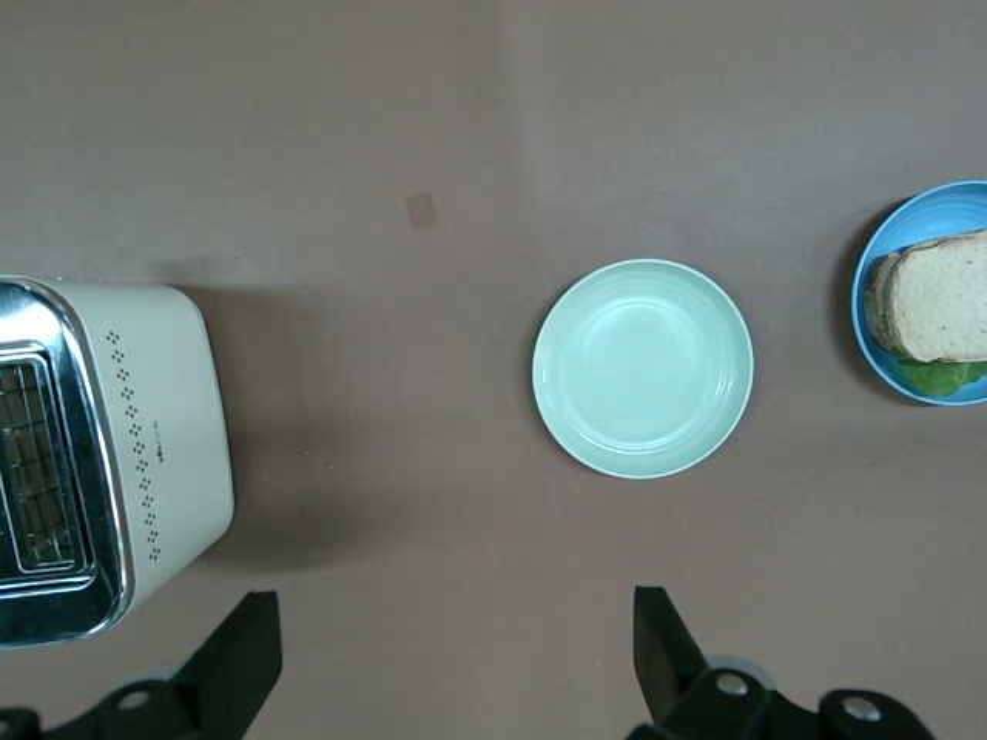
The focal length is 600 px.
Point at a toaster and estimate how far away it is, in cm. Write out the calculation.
Pixel: (114, 454)
Endpoints: (117, 284), (117, 620)
Apparent span = 620 - 284 = 336 px
Physical span: about 24.3 cm
Distance = focal length * physical span / apparent span = 600 * 24.3 / 336 = 43.4 cm
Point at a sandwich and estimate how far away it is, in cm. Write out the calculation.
Pixel: (927, 289)
Endpoints: (926, 241), (926, 392)
Apparent span = 392 - 241 = 151 px
Physical span: about 13.4 cm
Distance = focal length * physical span / apparent span = 600 * 13.4 / 151 = 53.2 cm
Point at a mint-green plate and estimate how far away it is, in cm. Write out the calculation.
Pixel: (642, 373)
Endpoints: (643, 259), (643, 477)
Apparent span = 477 - 259 = 218 px
Physical span: about 19.9 cm
Distance = focal length * physical span / apparent span = 600 * 19.9 / 218 = 54.8 cm
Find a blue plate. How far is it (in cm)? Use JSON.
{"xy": [950, 208], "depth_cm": 53.6}
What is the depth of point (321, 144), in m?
0.537
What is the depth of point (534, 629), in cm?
59.2
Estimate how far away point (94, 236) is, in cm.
54.8
